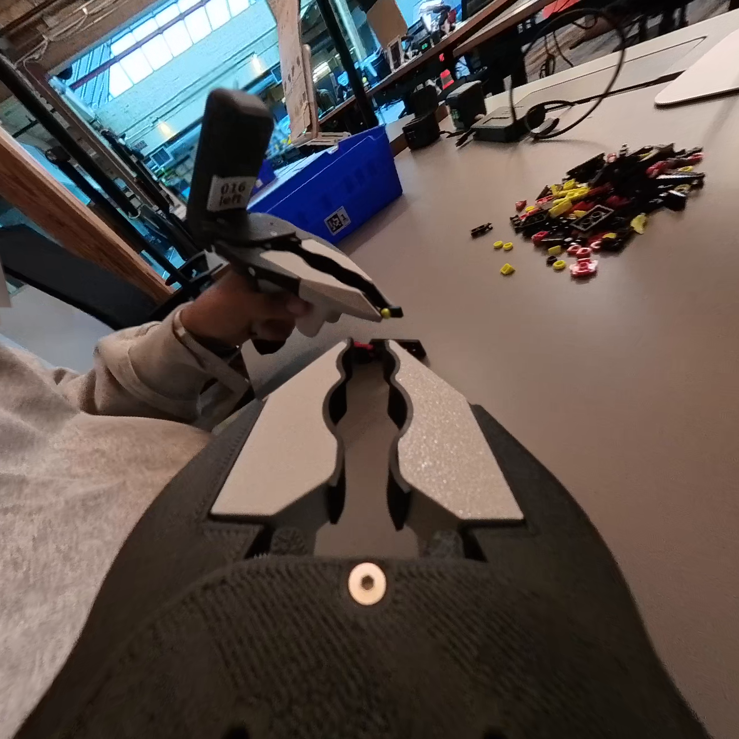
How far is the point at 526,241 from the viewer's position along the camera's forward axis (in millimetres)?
281

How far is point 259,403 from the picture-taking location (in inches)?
3.68

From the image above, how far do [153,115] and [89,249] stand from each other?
5.217m

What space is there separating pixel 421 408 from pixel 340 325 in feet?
0.874

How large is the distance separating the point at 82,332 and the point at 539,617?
5.153 meters

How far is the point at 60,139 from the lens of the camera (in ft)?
1.826

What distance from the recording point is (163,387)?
289mm

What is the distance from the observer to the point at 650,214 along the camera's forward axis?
22.9cm

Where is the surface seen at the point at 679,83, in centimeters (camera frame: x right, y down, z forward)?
(32.6, -30.0, 32.6)

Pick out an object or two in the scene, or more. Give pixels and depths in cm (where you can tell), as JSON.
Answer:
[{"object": "red-and-black remainder", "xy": [412, 346]}, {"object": "yellow stud", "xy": [387, 313], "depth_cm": 23.2}, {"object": "table", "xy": [580, 420], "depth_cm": 15.9}]

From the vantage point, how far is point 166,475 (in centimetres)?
22.4

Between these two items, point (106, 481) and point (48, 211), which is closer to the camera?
point (106, 481)

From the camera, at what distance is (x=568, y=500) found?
67mm

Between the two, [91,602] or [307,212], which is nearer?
[91,602]

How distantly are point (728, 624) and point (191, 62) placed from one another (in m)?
7.267

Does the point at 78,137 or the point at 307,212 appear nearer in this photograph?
the point at 307,212

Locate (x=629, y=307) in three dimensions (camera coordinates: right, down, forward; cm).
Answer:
(15.7, -3.7, 18.7)

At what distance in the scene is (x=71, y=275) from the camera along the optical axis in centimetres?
97.4
